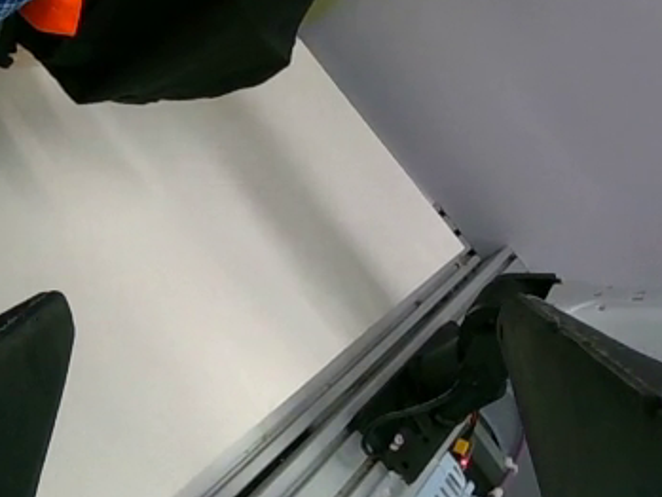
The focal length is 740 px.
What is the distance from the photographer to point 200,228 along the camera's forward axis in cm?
61.1

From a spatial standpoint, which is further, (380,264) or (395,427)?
(380,264)

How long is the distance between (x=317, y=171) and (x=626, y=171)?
1.157 feet

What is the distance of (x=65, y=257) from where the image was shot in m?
0.510

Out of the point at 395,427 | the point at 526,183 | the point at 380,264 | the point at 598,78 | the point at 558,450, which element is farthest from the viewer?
the point at 526,183

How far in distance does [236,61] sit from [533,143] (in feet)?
1.745

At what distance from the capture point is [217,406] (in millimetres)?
530

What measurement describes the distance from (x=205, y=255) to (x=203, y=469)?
176mm

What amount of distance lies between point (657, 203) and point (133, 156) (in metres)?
0.571

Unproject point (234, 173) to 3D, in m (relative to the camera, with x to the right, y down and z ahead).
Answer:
(-0.089, -0.069, 0.676)

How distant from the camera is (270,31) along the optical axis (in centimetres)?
42.1

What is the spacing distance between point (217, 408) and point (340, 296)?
0.191 meters

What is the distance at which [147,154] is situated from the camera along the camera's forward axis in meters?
0.617

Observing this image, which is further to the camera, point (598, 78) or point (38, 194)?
point (598, 78)

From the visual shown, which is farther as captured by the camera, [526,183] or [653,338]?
[526,183]

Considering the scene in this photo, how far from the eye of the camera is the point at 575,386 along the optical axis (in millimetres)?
116

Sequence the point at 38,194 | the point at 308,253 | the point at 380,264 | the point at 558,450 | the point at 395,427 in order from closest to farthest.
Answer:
the point at 558,450 → the point at 38,194 → the point at 395,427 → the point at 308,253 → the point at 380,264

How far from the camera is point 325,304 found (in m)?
0.663

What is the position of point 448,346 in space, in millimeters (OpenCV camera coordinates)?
(98, 81, 629)

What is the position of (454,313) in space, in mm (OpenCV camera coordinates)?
(128, 68, 784)

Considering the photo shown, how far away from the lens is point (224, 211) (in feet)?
2.104

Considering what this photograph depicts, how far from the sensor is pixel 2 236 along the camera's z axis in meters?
0.488

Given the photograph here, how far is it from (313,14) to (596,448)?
33.49 inches
